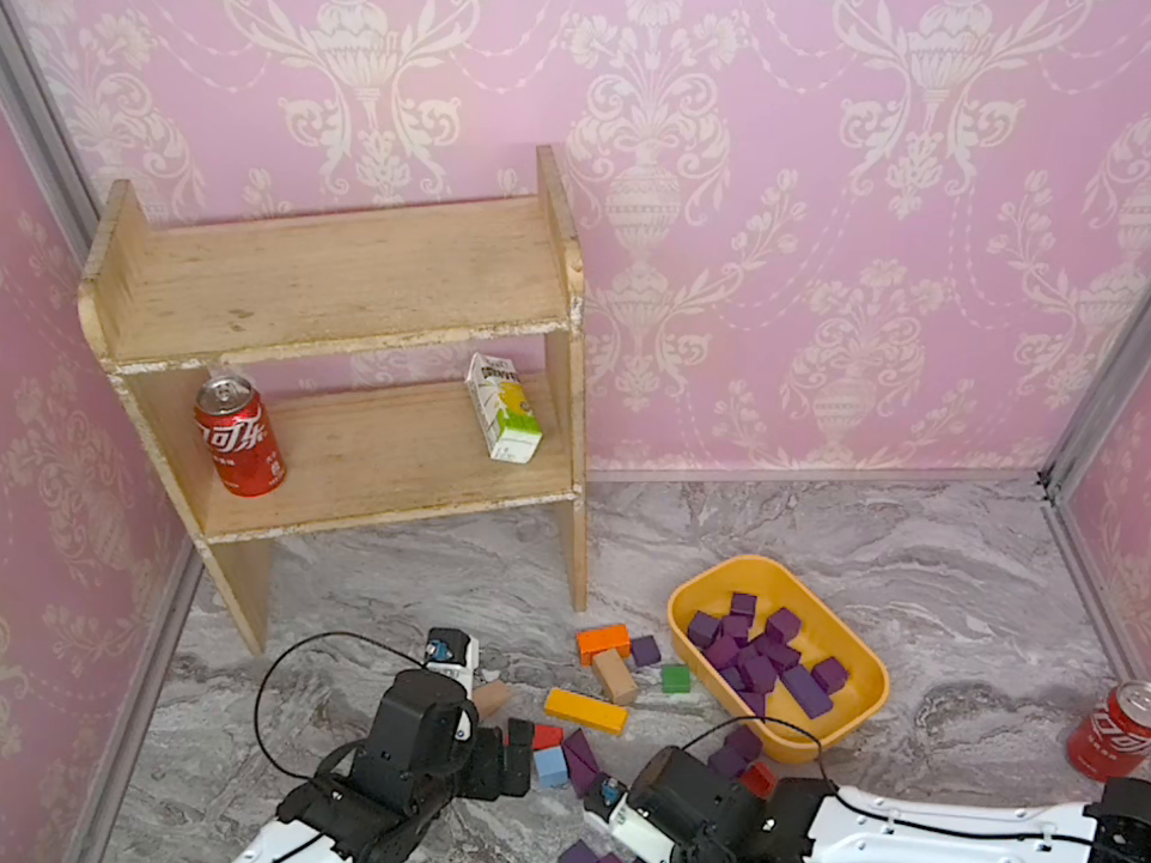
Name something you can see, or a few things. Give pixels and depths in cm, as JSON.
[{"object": "wooden two-tier shelf", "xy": [365, 455], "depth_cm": 96.0}, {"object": "tan wood brick upright", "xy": [611, 669], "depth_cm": 101.1}, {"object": "green white juice carton", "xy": [507, 421], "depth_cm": 91.2}, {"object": "red cola can on shelf", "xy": [245, 449], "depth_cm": 85.8}]
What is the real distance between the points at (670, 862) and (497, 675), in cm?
34.7
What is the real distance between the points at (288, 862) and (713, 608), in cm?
62.8
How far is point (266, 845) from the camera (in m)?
0.56
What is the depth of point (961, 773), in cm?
95.7
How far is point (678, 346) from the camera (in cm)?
109.5
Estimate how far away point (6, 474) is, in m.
0.85
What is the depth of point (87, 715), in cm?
99.0
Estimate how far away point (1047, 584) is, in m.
1.11
